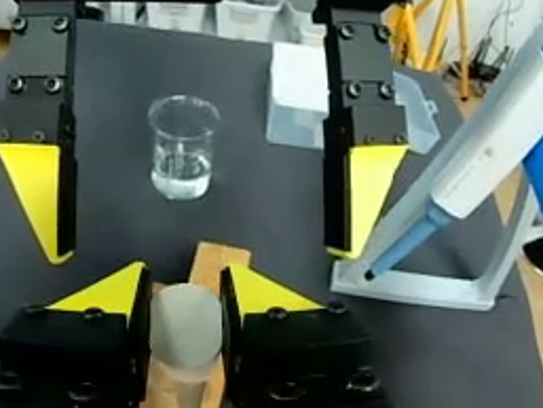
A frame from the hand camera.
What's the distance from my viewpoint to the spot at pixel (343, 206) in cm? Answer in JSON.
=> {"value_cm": 13.9}
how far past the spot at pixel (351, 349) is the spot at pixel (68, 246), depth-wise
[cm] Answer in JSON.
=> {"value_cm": 4.4}
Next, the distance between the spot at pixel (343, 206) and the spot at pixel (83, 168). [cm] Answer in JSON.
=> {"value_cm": 37.0}
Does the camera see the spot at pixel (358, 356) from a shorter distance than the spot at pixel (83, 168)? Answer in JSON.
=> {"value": true}
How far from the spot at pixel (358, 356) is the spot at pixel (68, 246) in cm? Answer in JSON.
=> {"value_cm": 9.0}
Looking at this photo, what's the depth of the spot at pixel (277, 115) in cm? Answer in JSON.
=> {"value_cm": 48.7}
